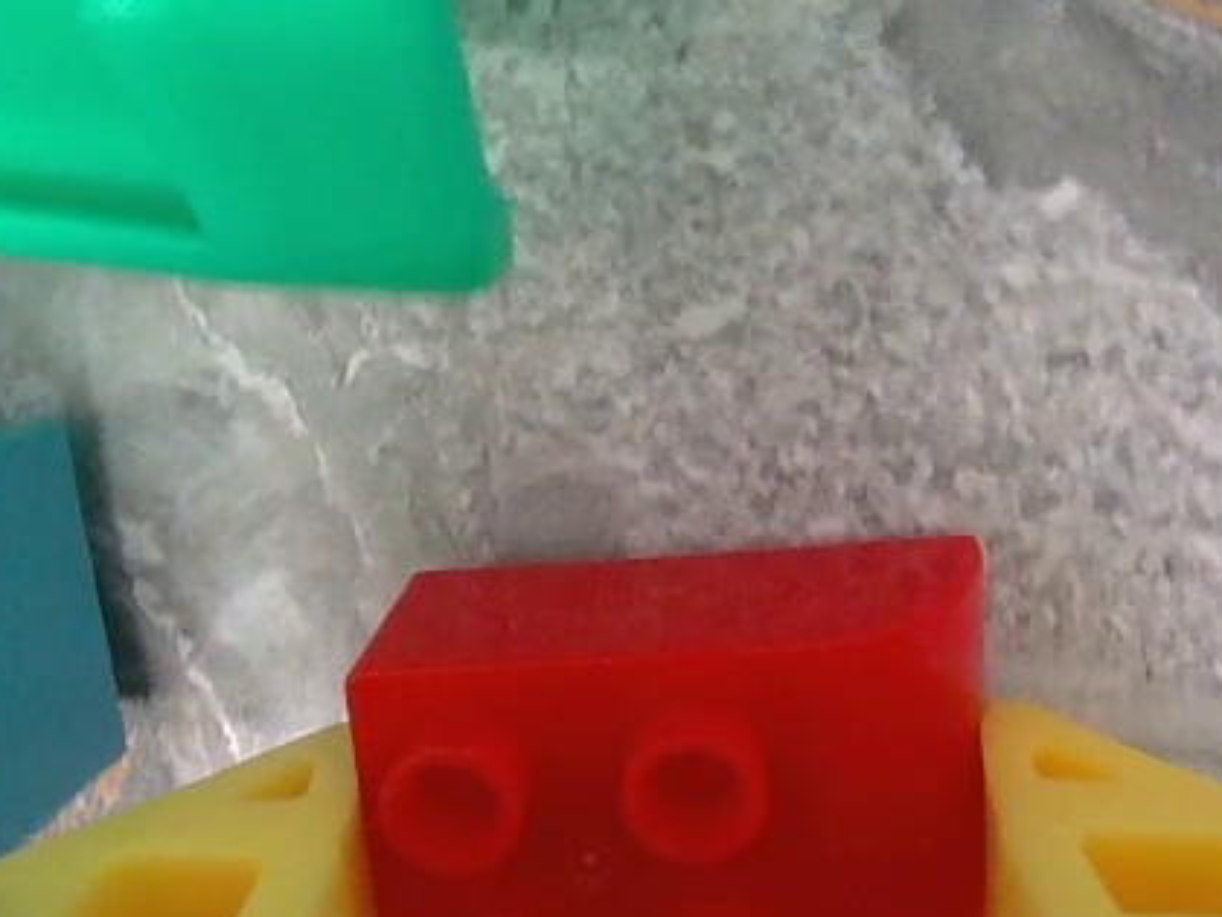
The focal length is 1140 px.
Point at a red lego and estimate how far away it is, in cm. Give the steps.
Pixel: (673, 787)
Opposite edges: (368, 824), (977, 784)
Size in pixels = √((977 - 368)² + (824 - 784)²) = 610 px
Actual size ≈ 4.3 cm
Depth = focal length × actual size / size in pixels = 1140 × 4.3 / 610 = 8.0 cm
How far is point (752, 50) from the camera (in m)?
0.091
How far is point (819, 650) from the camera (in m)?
0.078
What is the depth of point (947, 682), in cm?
8.0
